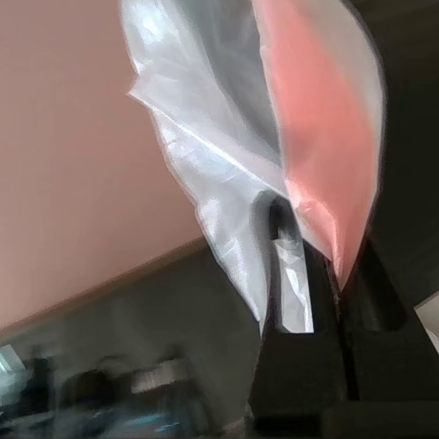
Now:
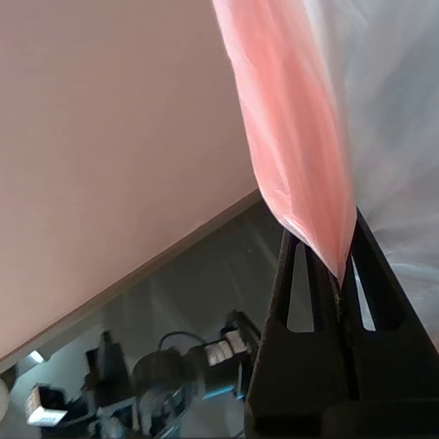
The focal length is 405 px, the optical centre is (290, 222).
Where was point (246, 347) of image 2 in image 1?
[175, 378]
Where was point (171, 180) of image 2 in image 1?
[134, 211]
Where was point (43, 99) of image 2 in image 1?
[24, 126]
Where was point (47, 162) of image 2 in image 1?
[19, 181]
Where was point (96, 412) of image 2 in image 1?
[12, 422]
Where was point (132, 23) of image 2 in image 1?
[115, 71]
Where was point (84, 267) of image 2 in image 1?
[39, 281]
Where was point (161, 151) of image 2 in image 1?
[128, 184]
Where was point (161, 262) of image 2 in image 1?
[114, 285]
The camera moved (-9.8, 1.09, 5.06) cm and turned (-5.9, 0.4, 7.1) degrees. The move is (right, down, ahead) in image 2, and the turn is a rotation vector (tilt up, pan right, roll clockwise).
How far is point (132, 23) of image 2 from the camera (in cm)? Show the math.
Match in image 1: (115, 71)
Lens distortion: small
Without the rotation = (115, 71) rotated by (5.9, -0.4, -7.1) degrees = (83, 46)
Shift in x = 83 − 132 = -49 px
Pixels from centre = 83 − 290 = -207 px
Depth = (focal length × move right − pixels from centre × move ahead) / shift = (405 × (-9.8) − (-207) × 5.06) / (-49) = (-3969 − (-1047.42)) / (-49) = -2921.58 / (-49) = 59.6 cm
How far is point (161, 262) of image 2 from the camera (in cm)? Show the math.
Match in image 1: (114, 285)
Lens distortion: small
Without the rotation = (114, 285) rotated by (5.9, -0.4, -7.1) degrees = (119, 264)
Shift in x = 119 − 161 = -42 px
Pixels from centre = 119 − 290 = -171 px
Depth = (focal length × move right − pixels from centre × move ahead) / shift = (405 × (-9.8) − (-171) × 5.06) / (-42) = (-3969 − (-865.26)) / (-42) = -3103.74 / (-42) = 73.9 cm
